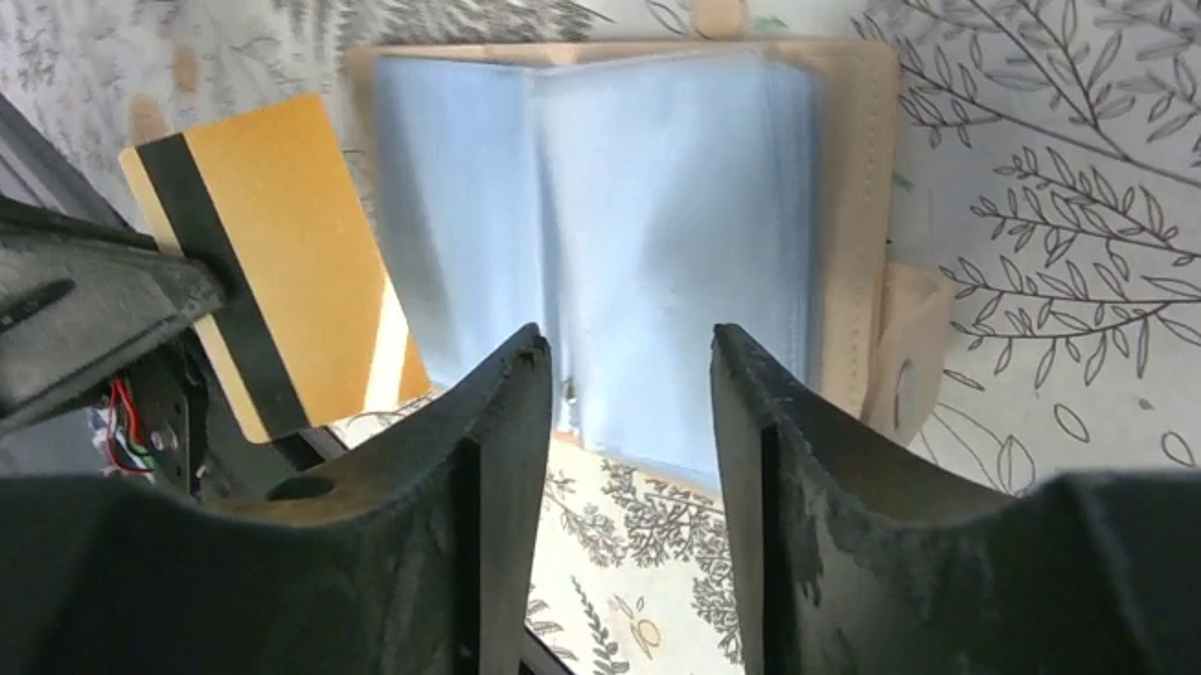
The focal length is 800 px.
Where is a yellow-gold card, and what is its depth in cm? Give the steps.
Position in the image: (289, 254)
Endpoints: (218, 122), (332, 421)
Size in pixels = √((332 - 218)² + (421 - 122)²) = 320 px
True size ≈ 8.4 cm
Depth = focal length · true size / size in pixels = 800 · 8.4 / 320 = 21.0 cm
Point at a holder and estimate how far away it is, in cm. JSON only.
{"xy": [857, 216], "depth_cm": 14.9}
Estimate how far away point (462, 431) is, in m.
0.092
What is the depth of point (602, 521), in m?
0.217
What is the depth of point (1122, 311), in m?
0.128
